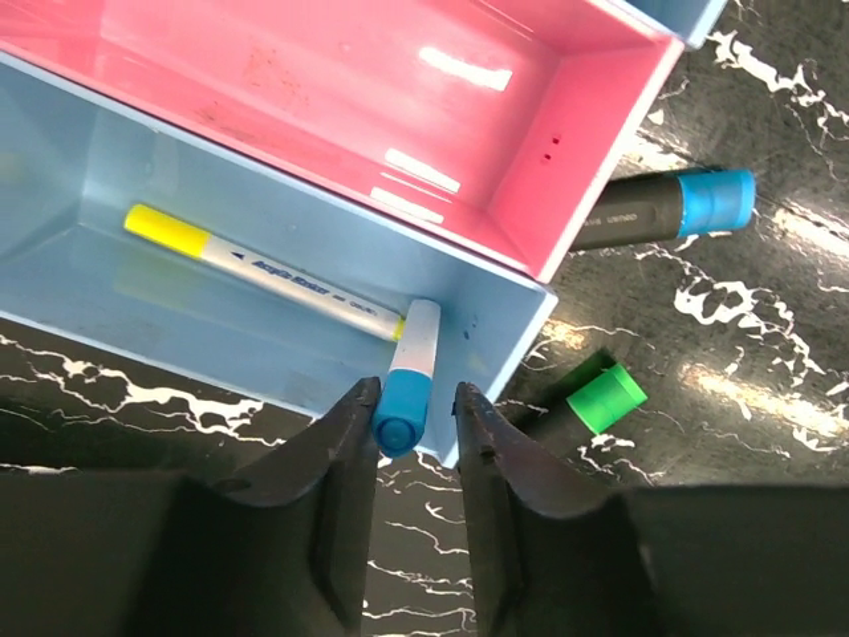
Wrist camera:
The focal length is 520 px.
Bucketing x into two bins where bin 0 is the left half, which does the blue cap located at (718, 198) fall in, column 0 or column 1?
Answer:
column 1
Imagine arms parked at each side of the frame. Which arm, right or left, would need to stretch more to reach the light blue bin located at (84, 155)?
Answer:
right
Nudging the blue cap located at (718, 198) so it sits further from the image's vertical centre line means moving it which way, right or left?
Answer:
right
